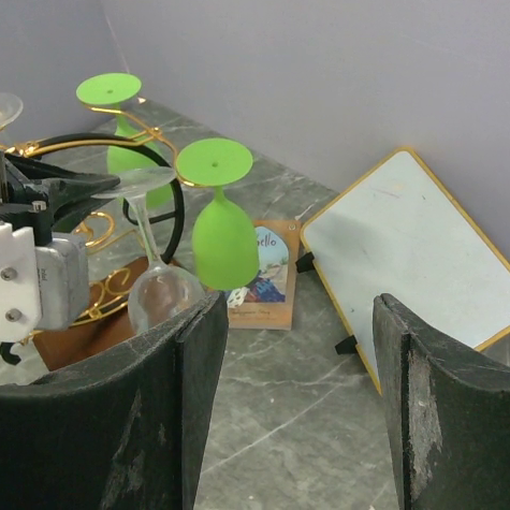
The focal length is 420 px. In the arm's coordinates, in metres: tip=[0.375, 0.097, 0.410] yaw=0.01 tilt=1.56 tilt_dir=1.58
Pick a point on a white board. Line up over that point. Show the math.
White board: pixel (395, 235)
Where the gripper would land: (314, 494)
Error right in the picture ≈ 0.110 m
Error up in the picture ≈ 0.293 m
Picture right, in the arm's axes = (cos(yaw), sin(yaw)) = (cos(0.01), sin(0.01)) = (1.000, 0.010)
Picture up, in the arm's axes = (-sin(yaw), cos(yaw)) = (-0.010, 1.000)
Move = error right · picture right + error up · picture up = 0.110 · (1.000, 0.010) + 0.293 · (-0.010, 1.000) = (0.107, 0.294) m
Target = tip + move = (0.375, 0.097) + (0.107, 0.294) = (0.482, 0.391) m
Length of the move = √(0.107² + 0.294²) = 0.313 m
Already lined up (within 0.02 m)? 0.313 ≥ 0.02, so no
